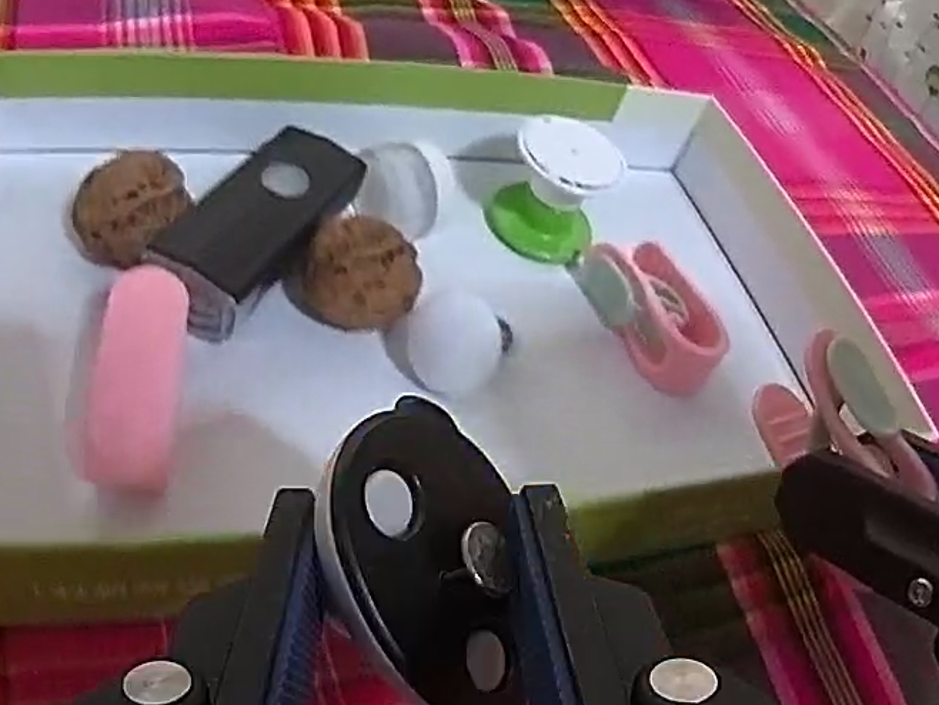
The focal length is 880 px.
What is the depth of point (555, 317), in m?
0.247
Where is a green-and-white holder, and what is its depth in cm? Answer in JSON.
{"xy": [551, 181], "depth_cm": 24.0}
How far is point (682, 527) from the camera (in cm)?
19.0
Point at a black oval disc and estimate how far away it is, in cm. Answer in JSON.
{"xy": [424, 563], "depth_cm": 10.8}
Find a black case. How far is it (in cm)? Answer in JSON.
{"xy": [260, 213], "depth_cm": 21.3}
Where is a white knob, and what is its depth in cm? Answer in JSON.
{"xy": [450, 334], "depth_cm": 20.6}
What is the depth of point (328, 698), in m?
0.159
